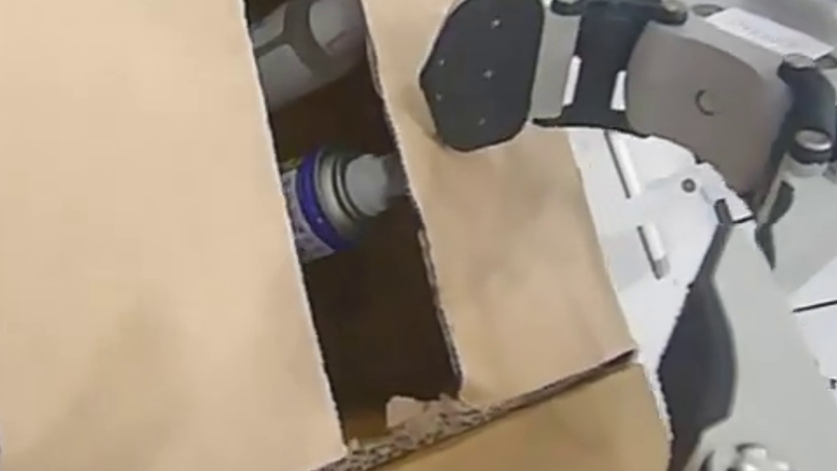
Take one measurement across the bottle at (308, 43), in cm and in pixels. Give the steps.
Real span: about 3.7 cm
Edge pixels: (288, 2), (328, 84)
Span in pixels = sqrt((328 - 288)^2 + (84 - 2)^2) = 91 px
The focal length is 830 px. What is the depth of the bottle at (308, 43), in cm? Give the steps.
Distance from the camera = focal length * real span / span in pixels = 830 * 3.7 / 91 = 33.7 cm
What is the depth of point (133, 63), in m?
0.191
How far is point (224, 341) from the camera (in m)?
0.188
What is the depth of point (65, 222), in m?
0.167
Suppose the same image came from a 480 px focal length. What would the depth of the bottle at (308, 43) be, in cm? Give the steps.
Distance from the camera = focal length * real span / span in pixels = 480 * 3.7 / 91 = 19.5 cm
